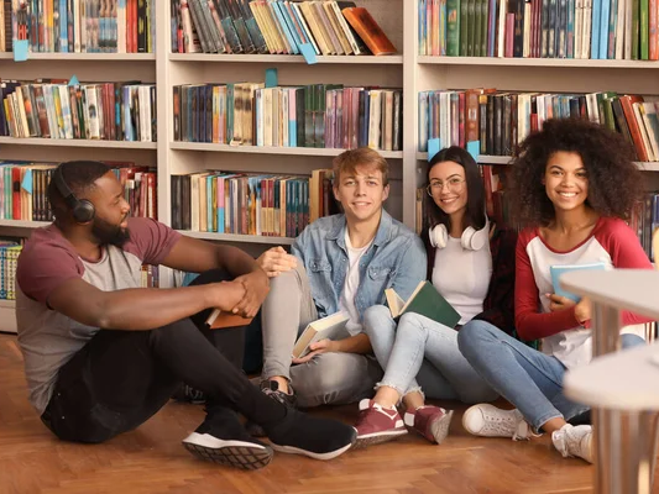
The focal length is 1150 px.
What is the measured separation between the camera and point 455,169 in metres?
3.83

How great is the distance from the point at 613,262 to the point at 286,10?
1.61 metres

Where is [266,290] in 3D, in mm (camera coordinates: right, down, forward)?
(-184, 128, 3361)

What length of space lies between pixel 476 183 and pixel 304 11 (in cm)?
97

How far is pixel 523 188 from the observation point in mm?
3572

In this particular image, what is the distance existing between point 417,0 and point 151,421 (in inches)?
68.0

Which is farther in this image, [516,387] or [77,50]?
[77,50]

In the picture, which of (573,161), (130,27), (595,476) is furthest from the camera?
(130,27)

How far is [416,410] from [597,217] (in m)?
0.79

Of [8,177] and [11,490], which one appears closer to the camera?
[11,490]

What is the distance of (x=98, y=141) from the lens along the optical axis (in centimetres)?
466

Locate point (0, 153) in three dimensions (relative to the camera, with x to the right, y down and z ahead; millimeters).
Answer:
(-1483, -421, 5174)

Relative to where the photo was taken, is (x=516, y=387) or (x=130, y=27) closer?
(x=516, y=387)

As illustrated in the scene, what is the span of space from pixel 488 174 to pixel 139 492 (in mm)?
1772

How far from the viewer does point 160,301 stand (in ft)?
9.82

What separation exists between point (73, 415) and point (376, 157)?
1357 mm

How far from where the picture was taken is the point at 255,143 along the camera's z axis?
14.6 ft

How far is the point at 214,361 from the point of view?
3039mm

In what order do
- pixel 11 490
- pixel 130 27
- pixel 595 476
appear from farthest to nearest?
pixel 130 27, pixel 11 490, pixel 595 476

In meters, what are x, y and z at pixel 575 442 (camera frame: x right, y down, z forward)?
(0.67, 0.53, 3.13)

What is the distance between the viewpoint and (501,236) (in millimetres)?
3862

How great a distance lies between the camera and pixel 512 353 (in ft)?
10.9

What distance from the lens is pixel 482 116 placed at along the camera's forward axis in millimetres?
4059
